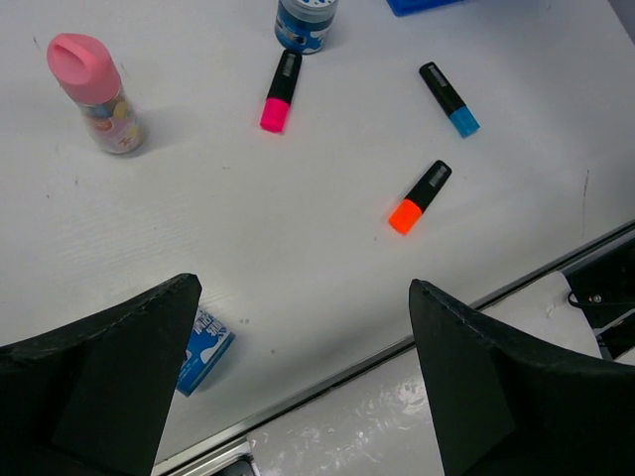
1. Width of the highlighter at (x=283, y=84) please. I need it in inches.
Looks like 1.0 in.
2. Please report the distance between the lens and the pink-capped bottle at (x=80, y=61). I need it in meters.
0.271 m or so.
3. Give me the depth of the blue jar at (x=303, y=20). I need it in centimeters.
Looks like 41.5 cm.
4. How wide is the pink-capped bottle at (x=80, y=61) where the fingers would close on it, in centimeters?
Looks like 3.8 cm.
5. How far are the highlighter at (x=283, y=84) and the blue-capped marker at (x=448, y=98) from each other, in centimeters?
I'd say 20.6 cm.
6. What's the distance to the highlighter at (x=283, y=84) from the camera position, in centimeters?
43.1 cm or so.
